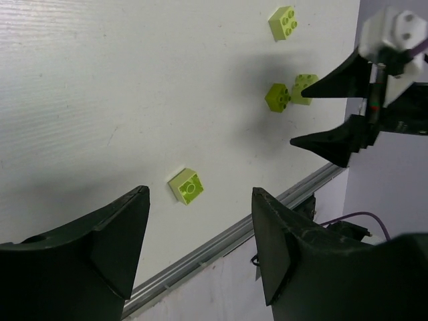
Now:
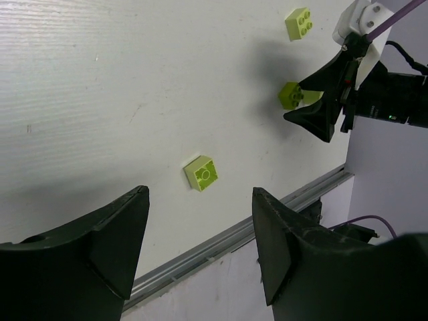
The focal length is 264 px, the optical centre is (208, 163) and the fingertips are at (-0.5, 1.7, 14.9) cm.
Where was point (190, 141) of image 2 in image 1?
[173, 155]
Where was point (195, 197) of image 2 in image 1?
[182, 210]
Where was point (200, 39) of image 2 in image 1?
[177, 52]
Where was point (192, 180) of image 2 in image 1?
[178, 194]
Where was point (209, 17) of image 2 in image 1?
[185, 28]
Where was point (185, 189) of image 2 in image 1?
[171, 203]
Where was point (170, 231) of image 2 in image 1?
[159, 243]
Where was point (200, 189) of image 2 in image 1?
[185, 203]
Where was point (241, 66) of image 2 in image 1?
[223, 75]
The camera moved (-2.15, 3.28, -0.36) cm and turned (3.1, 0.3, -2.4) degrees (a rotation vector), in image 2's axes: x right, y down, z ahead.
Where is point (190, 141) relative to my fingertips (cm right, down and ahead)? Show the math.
Match in image 1: (173, 155)
Lens distortion: small
Corrected for the turn = (173, 155) rotated by (-3.1, -0.3, 2.4) degrees = (172, 168)
Disparity in y = 168 - 141 = 27 px
Pixels from centre = 168 - 163 = 5 px
Depth = (focal length × move down - pixels from centre × move ahead) / disparity = (264 × 3.28 - 5 × (-0.36)) / 27 = (865.92 - (-1.8)) / 27 = 867.72 / 27 = 32.1 cm
Right of the camera = (x - centre x) × depth / focal length = (190 - 208) × 32.1 / 264 = -2.2 cm
Down from the camera = (y - centre y) × depth / focal length = (141 - 163) × 32.1 / 264 = -2.7 cm
Offset = (right, down, depth) - fingertips = (-2.2, -2.7, 32.1) - (-0.5, 1.7, 14.9) = (-1.7, -4.4, 17.2) cm
Would closing now pinch that exact spot? no
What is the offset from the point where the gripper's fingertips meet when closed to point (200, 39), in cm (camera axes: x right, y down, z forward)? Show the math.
Match in image 1: (177, 52)
Lens distortion: small
Corrected for the turn = (177, 52) rotated by (-3.1, -0.3, 2.4) degrees = (181, 67)
Disparity in y = 67 - 39 = 28 px
Pixels from centre = 67 - 163 = -96 px
Depth = (focal length × move down - pixels from centre × move ahead) / disparity = (264 × 3.28 - (-96) × (-0.36)) / 28 = (865.92 - 34.56) / 28 = 831.36 / 28 = 29.7 cm
Right of the camera = (x - centre x) × depth / focal length = (200 - 208) × 29.7 / 264 = -0.9 cm
Down from the camera = (y - centre y) × depth / focal length = (39 - 163) × 29.7 / 264 = -13.9 cm
Offset = (right, down, depth) - fingertips = (-0.9, -13.9, 29.7) - (-0.5, 1.7, 14.9) = (-0.4, -15.6, 14.8) cm
Would closing now pinch that exact spot? no
